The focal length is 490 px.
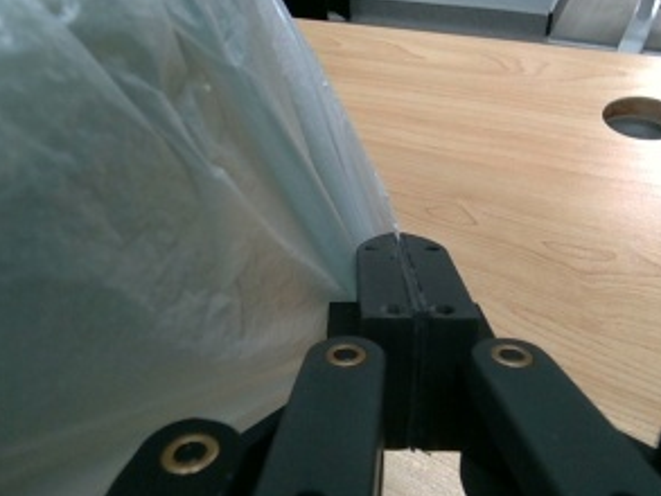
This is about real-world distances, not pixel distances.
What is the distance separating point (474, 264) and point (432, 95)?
0.549 feet

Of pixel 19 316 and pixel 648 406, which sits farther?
pixel 648 406

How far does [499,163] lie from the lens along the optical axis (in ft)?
1.003

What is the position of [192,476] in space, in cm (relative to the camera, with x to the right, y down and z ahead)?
(-1.5, 2.6, 5.6)

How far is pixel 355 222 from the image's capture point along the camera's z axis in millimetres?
133

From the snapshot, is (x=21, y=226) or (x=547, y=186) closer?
(x=21, y=226)

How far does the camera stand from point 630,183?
0.908 feet

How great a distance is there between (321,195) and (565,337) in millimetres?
156

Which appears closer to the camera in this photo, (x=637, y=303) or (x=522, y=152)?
(x=637, y=303)

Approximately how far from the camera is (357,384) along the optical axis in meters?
0.064

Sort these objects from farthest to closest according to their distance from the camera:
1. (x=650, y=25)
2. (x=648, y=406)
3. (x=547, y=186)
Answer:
(x=650, y=25), (x=547, y=186), (x=648, y=406)

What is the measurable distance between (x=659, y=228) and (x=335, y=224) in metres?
0.214

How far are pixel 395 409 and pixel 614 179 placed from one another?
26.3 cm

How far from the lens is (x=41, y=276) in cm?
9.0

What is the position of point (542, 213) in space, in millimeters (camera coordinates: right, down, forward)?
(121, -20, 272)

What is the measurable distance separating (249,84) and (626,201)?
24.3cm

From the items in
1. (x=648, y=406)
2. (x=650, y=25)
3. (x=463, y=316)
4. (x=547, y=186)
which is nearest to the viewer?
(x=463, y=316)

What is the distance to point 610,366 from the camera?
0.208 meters

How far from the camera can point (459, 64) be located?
1.286 ft

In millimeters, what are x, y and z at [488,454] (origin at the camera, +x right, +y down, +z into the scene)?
(23, 30, 70)

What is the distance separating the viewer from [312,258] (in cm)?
12.9

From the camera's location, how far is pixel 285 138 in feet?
0.386

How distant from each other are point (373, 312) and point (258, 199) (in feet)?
0.171
